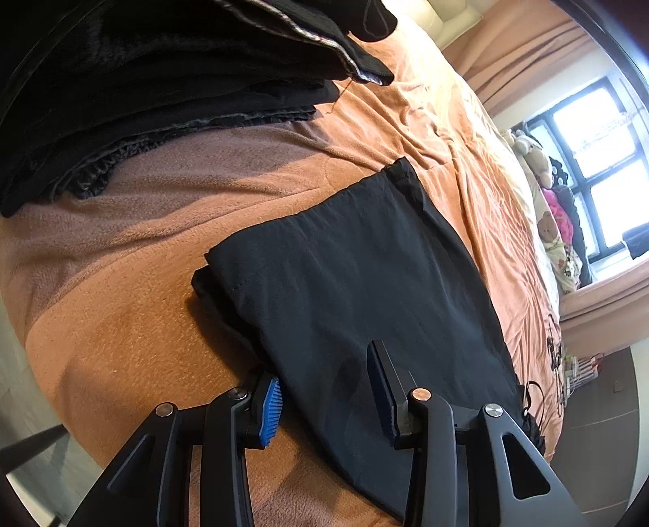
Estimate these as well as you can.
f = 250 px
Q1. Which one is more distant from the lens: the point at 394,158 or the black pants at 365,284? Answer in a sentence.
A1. The point at 394,158, it's more distant.

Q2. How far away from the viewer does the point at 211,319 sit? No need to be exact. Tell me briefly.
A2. Around 11 cm.

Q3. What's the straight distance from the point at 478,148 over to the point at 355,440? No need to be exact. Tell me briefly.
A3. Somewhere around 83 cm.

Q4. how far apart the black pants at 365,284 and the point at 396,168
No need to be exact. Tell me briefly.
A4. Just about 14 cm.

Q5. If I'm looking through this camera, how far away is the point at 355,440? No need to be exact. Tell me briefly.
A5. About 12 cm.

